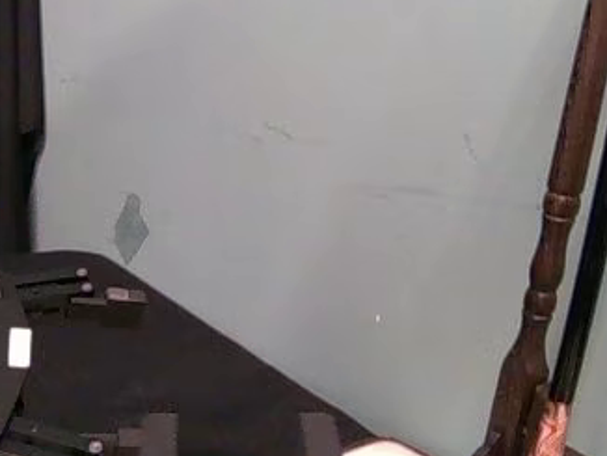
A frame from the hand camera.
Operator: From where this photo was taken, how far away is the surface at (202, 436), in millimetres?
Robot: 475mm
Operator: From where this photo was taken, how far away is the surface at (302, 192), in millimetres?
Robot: 561mm
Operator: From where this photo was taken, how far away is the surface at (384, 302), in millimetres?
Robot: 509mm
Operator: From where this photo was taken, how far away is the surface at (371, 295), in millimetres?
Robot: 517mm
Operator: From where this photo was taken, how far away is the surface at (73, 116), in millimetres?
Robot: 838mm
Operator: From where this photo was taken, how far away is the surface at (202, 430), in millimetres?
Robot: 480mm
